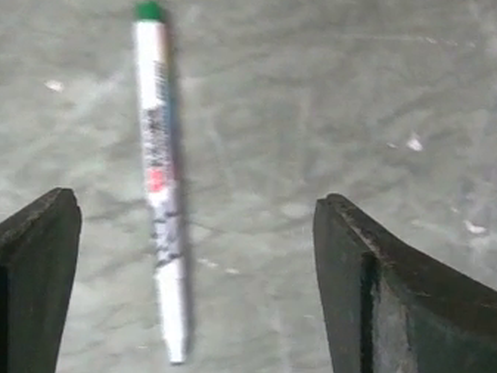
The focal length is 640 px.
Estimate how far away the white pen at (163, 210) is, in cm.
22.9
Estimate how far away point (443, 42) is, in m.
0.228
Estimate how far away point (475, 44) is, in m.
0.227
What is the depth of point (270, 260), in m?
0.230
